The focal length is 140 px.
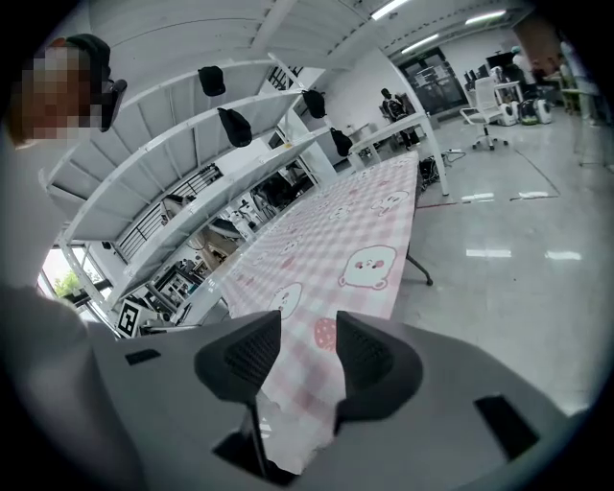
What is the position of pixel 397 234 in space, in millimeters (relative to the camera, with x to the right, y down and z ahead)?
(133, -11, 195)

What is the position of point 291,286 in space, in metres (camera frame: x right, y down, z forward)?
(-0.033, 0.085, 0.269)

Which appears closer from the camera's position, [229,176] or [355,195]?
[355,195]

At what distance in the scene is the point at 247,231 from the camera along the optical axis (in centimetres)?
76.1

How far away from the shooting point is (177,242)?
0.839 meters

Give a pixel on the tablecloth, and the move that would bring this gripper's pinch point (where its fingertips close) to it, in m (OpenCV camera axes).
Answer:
[360, 225], offset (0.113, -0.086, 0.179)

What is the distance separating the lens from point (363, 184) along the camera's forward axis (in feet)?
1.572

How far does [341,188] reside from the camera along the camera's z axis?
0.612 metres

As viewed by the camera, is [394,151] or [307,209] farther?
[394,151]

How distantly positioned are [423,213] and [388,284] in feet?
4.258

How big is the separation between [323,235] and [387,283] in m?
0.222

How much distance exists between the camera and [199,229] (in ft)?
3.222

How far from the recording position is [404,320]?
0.588 metres

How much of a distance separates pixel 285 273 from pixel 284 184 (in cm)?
206.1

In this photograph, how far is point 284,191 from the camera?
2094 millimetres

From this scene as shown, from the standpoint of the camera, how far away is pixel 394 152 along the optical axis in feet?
9.894

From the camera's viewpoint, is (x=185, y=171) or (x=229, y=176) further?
(x=185, y=171)

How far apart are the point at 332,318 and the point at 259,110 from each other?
1.379 m
